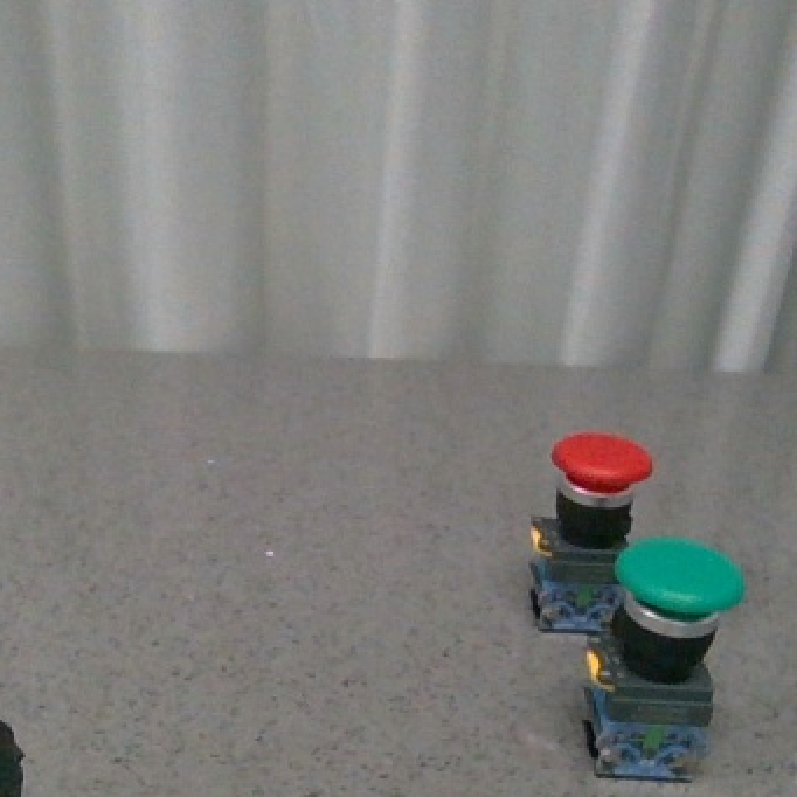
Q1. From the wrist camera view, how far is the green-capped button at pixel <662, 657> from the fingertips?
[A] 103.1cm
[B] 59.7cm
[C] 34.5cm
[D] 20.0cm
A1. [D] 20.0cm

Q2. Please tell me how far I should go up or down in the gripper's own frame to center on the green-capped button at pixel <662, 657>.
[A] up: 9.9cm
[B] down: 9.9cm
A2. [B] down: 9.9cm

